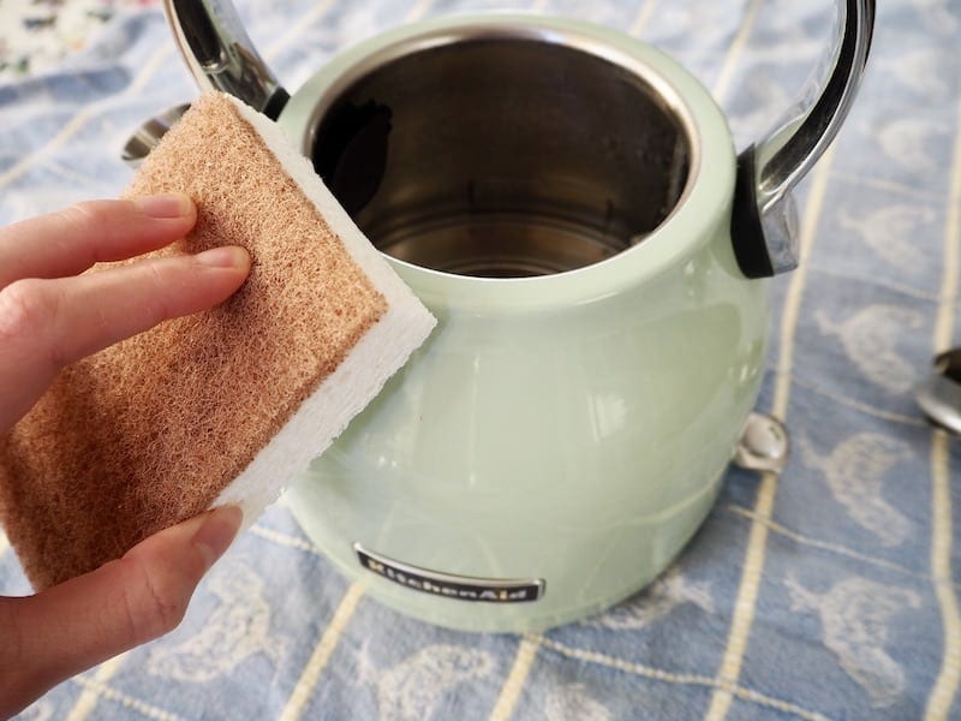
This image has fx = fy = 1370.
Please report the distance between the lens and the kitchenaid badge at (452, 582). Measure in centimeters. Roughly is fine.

42 centimeters

